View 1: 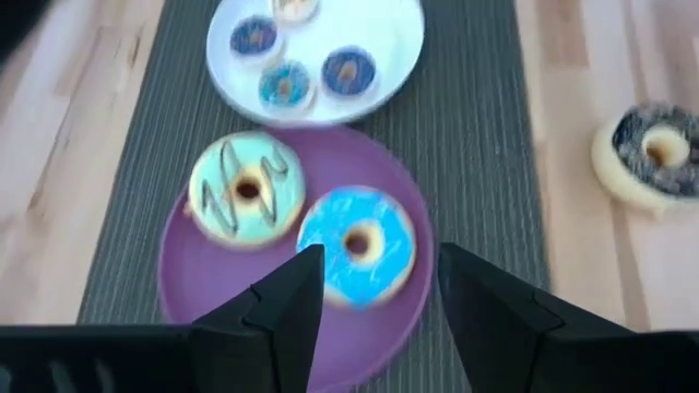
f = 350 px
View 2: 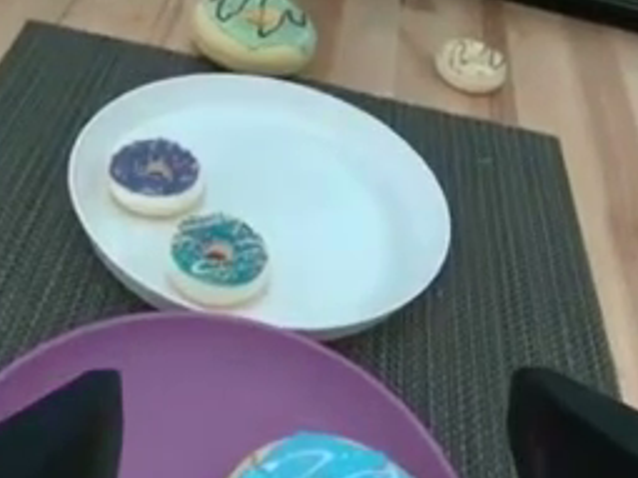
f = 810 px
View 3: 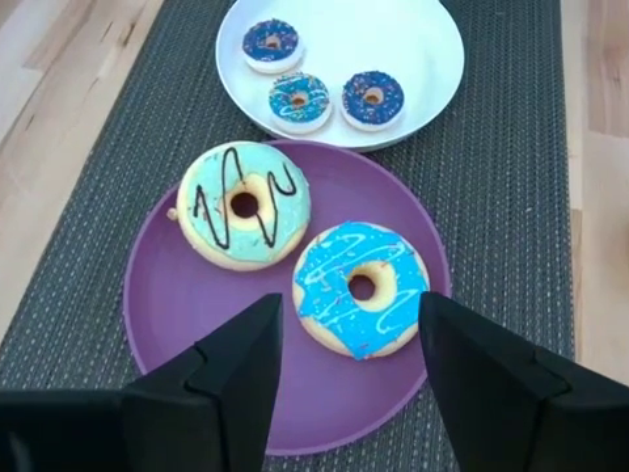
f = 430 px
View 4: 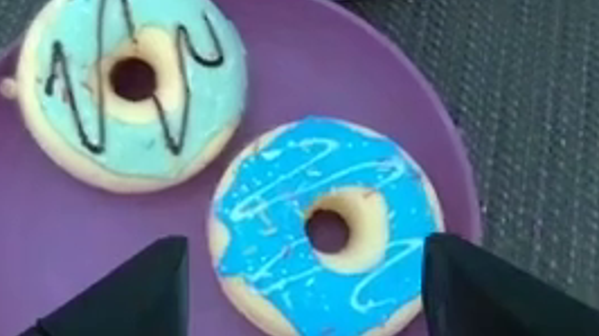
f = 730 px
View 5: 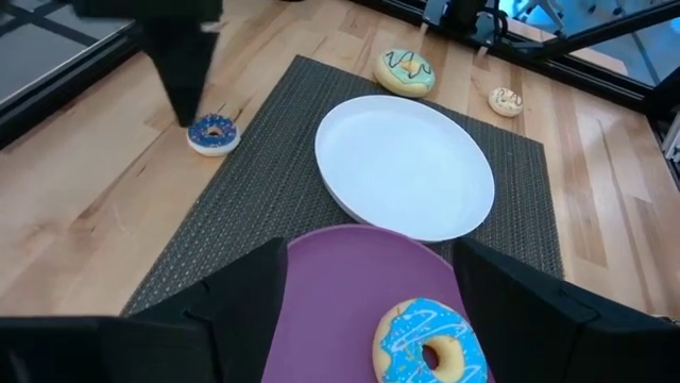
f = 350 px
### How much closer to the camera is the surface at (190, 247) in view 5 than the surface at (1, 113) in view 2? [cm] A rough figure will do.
17 cm

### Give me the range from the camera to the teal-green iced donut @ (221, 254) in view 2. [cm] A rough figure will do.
37 cm

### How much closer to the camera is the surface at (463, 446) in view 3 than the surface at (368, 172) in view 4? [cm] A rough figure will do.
18 cm

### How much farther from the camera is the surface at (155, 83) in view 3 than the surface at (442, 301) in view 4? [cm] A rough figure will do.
25 cm

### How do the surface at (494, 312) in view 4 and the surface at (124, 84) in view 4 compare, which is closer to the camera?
the surface at (494, 312) in view 4

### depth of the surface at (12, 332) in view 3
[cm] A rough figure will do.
27 cm

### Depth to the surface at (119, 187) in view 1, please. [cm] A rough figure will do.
30 cm

